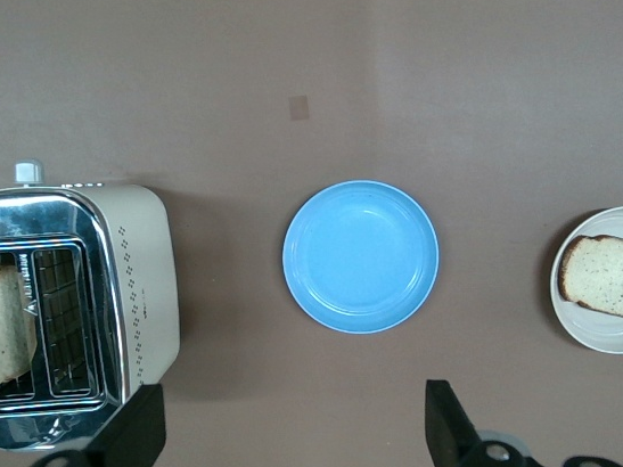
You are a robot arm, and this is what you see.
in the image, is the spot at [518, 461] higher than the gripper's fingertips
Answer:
no
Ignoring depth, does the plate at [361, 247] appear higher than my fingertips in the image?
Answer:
yes
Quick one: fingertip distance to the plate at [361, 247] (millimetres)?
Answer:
419 millimetres
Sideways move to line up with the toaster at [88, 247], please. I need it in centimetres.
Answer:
20.4 centimetres left
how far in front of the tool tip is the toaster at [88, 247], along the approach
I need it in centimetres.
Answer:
23.3 centimetres
